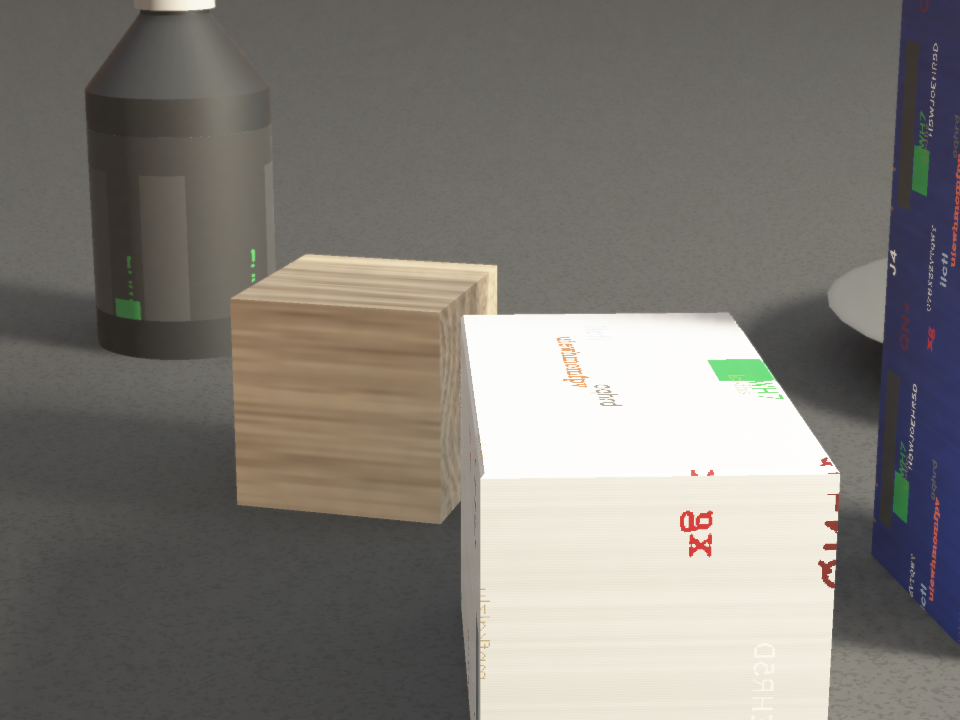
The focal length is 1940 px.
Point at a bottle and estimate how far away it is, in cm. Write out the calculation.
Position in the image: (177, 183)
Edges: (89, 182), (272, 175)
Size in the image = √((272 − 89)² + (182 − 175)²) = 183 px
Physical size ≈ 6.8 cm
Distance from the camera = focal length × physical size / size in the image = 1940 × 6.8 / 183 = 72.1 cm
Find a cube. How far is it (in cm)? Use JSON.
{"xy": [353, 385], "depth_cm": 55.5}
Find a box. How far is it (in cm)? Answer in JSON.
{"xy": [639, 524], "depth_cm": 36.4}
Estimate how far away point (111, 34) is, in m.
1.891
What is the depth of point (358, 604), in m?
0.501
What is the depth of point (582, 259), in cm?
90.2
